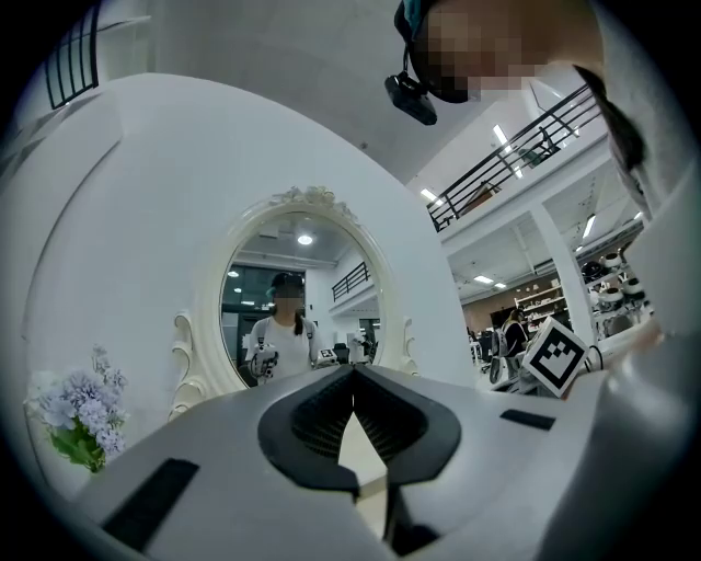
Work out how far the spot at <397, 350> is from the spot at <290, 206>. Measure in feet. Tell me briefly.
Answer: Looks like 1.8 ft.
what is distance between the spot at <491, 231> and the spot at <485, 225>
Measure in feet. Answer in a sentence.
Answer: They're about 0.5 ft apart.
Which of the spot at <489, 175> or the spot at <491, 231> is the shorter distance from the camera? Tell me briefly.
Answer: Should be the spot at <491, 231>.
